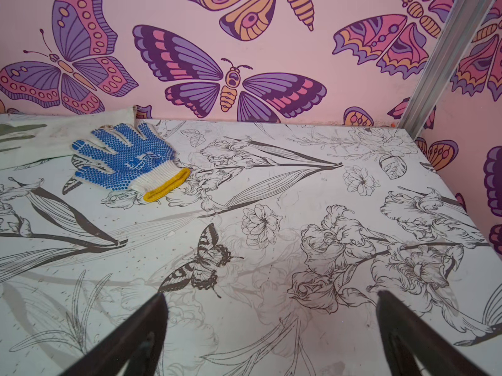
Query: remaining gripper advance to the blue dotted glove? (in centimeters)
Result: That'd be 25.7 centimeters.
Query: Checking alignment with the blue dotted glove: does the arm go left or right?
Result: It's left for the blue dotted glove.
